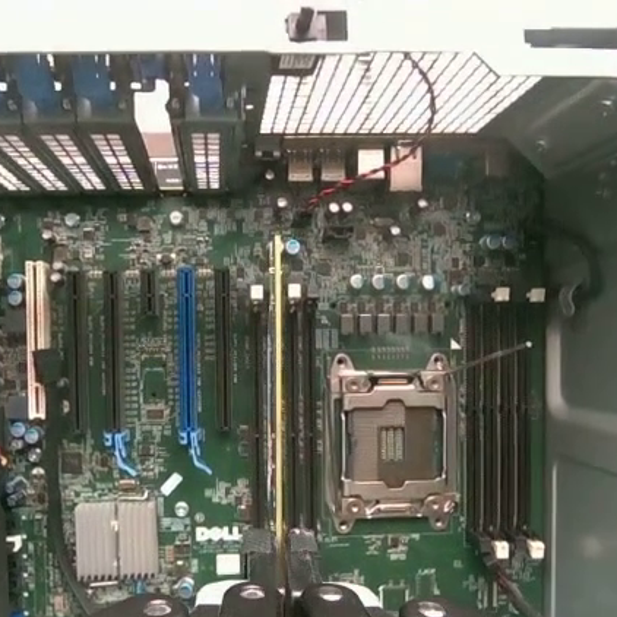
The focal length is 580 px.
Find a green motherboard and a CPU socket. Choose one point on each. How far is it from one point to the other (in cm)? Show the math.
Green motherboard: at (402, 279), depth ≈ 32.3 cm
CPU socket: at (392, 440), depth ≈ 33.0 cm
Difference in the image plane ≈ 9.1 cm
Depth difference = 33.0 - 32.3 = 0.7 cm
Distance = √(difference in the image plane² + depth difference²) = √(9.1² + 0.7²) = 9.1 cm
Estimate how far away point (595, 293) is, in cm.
29.6
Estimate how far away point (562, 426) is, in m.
0.323
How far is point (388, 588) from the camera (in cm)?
33.5
